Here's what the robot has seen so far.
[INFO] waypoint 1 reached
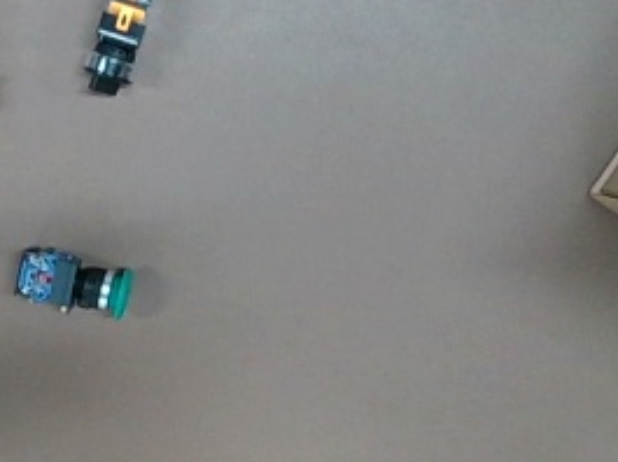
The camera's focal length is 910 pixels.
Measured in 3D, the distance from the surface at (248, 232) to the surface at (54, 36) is 7.6 inches.
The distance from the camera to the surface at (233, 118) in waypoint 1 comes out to 25.0 inches.
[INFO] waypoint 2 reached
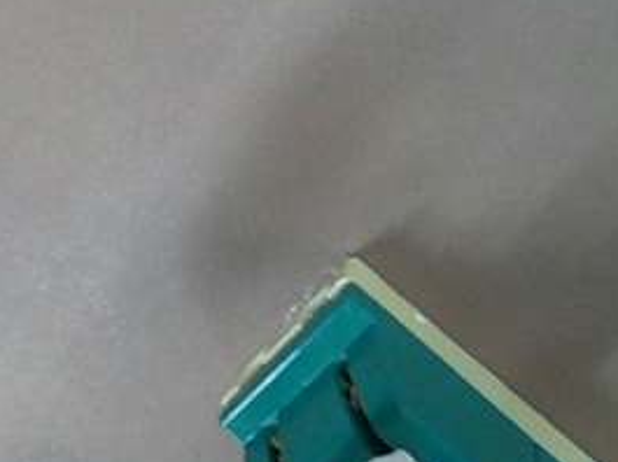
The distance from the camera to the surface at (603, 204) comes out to 7.9 inches.
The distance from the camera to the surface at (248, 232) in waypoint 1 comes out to 25.6 inches.
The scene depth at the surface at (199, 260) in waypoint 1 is 25.5 inches.
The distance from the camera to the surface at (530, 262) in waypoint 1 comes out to 26.8 inches.
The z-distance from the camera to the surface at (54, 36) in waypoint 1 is 24.0 inches.
